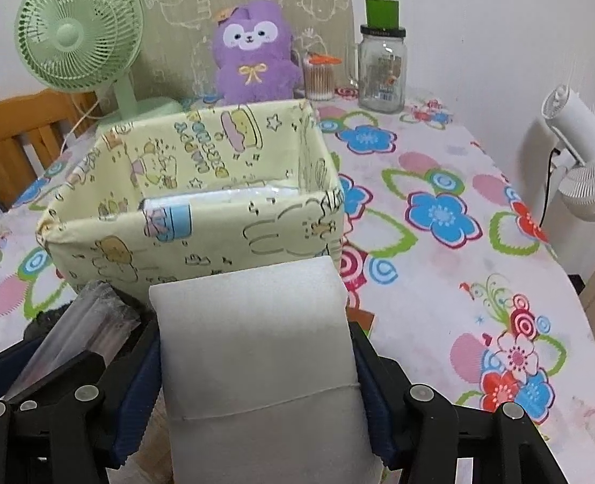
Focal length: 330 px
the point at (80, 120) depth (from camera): 57.5 centimeters.
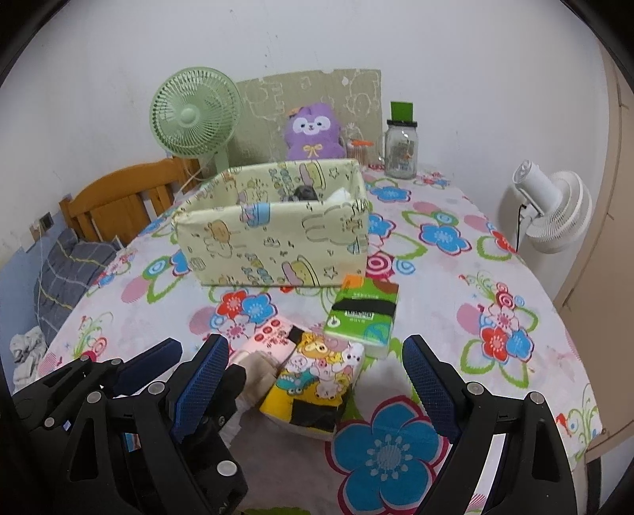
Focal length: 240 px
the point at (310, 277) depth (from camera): 24.6 centimeters.
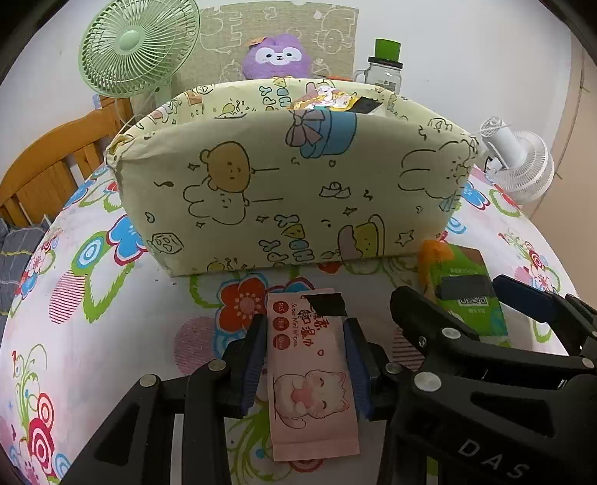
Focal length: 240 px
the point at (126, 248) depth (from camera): 16.6 centimeters.
